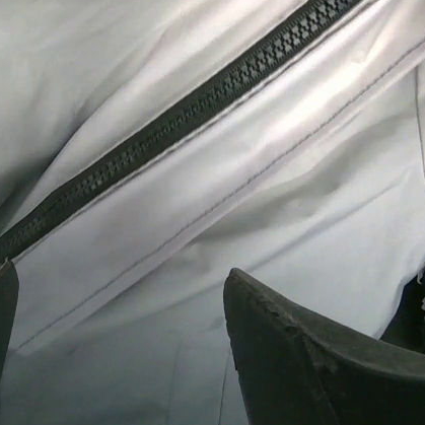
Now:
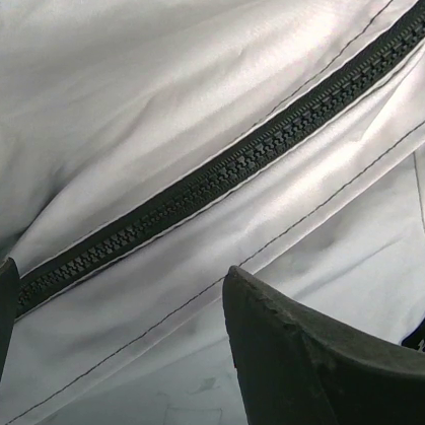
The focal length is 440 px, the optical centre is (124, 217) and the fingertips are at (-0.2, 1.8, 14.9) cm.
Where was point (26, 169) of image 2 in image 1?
[52, 101]
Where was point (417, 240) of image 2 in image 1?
[417, 184]
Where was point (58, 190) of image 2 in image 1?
[81, 123]
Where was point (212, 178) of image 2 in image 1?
[218, 87]
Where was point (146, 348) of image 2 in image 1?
[150, 268]
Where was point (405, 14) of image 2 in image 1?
out of view
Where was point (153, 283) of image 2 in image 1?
[166, 200]
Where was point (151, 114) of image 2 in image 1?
[164, 45]
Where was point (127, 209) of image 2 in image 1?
[141, 125]
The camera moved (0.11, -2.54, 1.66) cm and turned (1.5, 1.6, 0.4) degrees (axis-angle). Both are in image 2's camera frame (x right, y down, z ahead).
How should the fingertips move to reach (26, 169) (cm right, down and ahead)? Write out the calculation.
Same point in image 1: (52, 101)
Lens distortion: small
With the camera's turn undone = (52, 101) rotated by (-1.5, -1.6, -0.4) degrees = (39, 113)
Parallax in y = 113 - 169 = -56 px
Pixels from centre = 113 - 217 = -104 px
Depth = (focal length * move down - pixels from centre * move ahead) / parallax = (440 * (-2.54) - (-104) * 1.66) / (-56) = (-1117.6 - (-172.64)) / (-56) = -944.96 / (-56) = 16.9 cm
Right of the camera = (x - centre x) * depth / focal length = (26 - 124) * 16.9 / 440 = -3.8 cm
Down from the camera = (y - centre y) * depth / focal length = (169 - 217) * 16.9 / 440 = -1.8 cm
Offset = (right, down, depth) - fingertips = (-3.8, -1.8, 16.9) - (-0.2, 1.8, 14.9) = (-3.6, -3.6, 2.0) cm
If I closed now, would that point be between the fingertips? no
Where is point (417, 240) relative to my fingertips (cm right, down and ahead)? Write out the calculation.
Same point in image 1: (417, 184)
Lens distortion: small
With the camera's turn undone = (417, 184) rotated by (-1.5, -1.6, -0.4) degrees = (399, 194)
Parallax in y = 194 - 240 = -46 px
Pixels from centre = 194 - 217 = -23 px
Depth = (focal length * move down - pixels from centre * move ahead) / parallax = (440 * (-2.54) - (-23) * 1.66) / (-46) = (-1117.6 - (-38.18)) / (-46) = -1079.42 / (-46) = 23.5 cm
Right of the camera: about 15.9 cm
Down from the camera: about 1.3 cm
Offset = (right, down, depth) - fingertips = (15.9, 1.3, 23.5) - (-0.2, 1.8, 14.9) = (16.1, -0.5, 8.6) cm
If I closed now, would that point be between the fingertips? no
